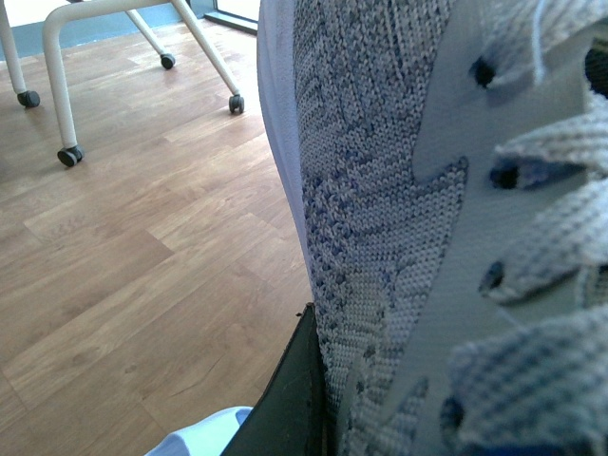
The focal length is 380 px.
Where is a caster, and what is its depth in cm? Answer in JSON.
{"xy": [70, 157], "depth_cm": 97.4}
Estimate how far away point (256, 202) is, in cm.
90.1
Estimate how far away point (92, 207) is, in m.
0.86
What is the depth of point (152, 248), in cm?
78.4
